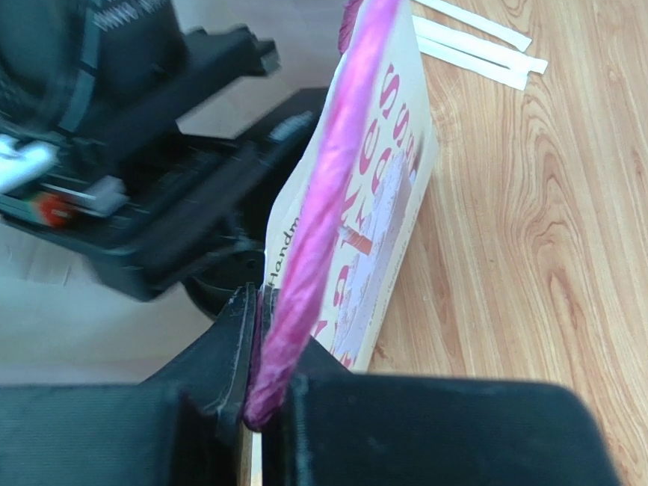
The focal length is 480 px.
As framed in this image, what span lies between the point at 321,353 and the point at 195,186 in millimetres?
54

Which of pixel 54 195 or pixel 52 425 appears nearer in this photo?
pixel 52 425

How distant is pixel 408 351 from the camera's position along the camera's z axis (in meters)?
0.427

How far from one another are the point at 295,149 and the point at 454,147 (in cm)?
33.8

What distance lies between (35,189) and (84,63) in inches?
1.33

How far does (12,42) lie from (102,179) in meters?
0.046

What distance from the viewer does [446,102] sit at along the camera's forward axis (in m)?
0.460

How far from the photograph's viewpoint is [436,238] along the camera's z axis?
0.441m

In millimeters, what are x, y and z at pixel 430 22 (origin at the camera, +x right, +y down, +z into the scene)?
(98, -209, 472)

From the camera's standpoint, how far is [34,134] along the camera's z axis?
4.53 inches

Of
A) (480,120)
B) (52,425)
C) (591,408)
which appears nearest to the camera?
(52,425)

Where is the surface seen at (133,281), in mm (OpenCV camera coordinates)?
(-43, 9, 104)

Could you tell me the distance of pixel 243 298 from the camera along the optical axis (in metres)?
0.132

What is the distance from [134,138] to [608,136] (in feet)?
1.470

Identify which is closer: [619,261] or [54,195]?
[54,195]

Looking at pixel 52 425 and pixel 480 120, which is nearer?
pixel 52 425

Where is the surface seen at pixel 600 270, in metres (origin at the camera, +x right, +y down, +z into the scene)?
(0.227, 0.023, 0.433)

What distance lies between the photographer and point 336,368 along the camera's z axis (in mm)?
86

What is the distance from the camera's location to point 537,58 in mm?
464

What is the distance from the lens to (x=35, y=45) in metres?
0.111

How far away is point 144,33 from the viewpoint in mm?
122

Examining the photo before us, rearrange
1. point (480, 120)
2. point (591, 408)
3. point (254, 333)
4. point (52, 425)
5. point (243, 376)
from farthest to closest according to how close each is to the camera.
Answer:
1. point (480, 120)
2. point (591, 408)
3. point (254, 333)
4. point (243, 376)
5. point (52, 425)

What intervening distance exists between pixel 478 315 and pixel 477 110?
7.26 inches
